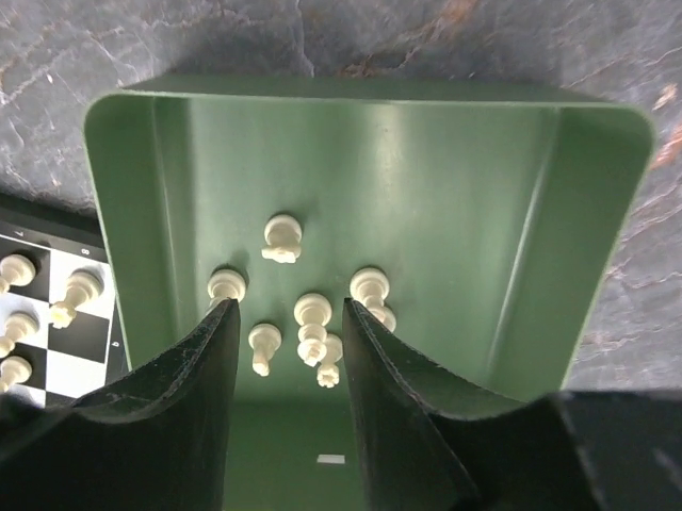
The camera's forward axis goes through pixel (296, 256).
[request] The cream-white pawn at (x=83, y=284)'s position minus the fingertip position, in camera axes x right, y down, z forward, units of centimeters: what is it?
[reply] -10.0, -0.4, 6.9
